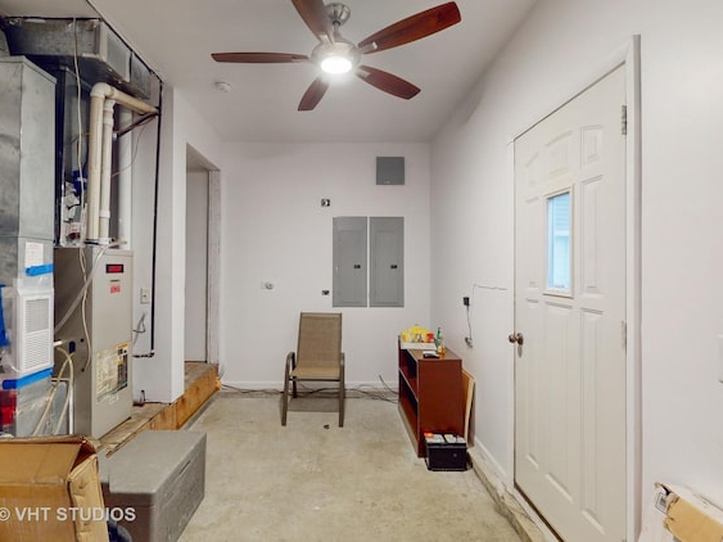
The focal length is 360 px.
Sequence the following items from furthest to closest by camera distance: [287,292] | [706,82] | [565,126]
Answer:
[287,292] → [565,126] → [706,82]

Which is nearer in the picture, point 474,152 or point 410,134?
point 474,152

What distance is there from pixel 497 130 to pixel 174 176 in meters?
2.45

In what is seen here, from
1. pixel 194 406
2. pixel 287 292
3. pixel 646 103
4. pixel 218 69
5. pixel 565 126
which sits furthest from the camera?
pixel 287 292

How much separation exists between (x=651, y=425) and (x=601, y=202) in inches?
32.1

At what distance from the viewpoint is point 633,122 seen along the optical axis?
1.22 metres

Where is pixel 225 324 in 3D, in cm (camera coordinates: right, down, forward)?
(-156, 61, 410)

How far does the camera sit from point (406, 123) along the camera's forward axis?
3569 mm

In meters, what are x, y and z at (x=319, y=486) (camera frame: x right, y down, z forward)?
(-0.27, 1.39, 2.30)

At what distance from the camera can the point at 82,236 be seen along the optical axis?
228cm

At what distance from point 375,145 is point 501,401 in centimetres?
302

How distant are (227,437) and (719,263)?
10.5 feet

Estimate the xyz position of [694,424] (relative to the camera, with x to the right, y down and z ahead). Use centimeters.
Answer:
(96, 44, 103)

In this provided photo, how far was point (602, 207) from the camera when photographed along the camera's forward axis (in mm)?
1399

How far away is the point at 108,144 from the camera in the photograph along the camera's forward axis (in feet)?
7.66

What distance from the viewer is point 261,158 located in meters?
4.12

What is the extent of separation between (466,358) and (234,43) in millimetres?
2804

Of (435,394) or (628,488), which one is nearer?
(628,488)

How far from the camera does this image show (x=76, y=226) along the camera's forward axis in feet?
7.41

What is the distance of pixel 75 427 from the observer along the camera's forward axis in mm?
2153

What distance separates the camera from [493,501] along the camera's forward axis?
2164mm

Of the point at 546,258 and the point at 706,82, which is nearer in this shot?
the point at 706,82

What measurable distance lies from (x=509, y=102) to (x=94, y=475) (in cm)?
256
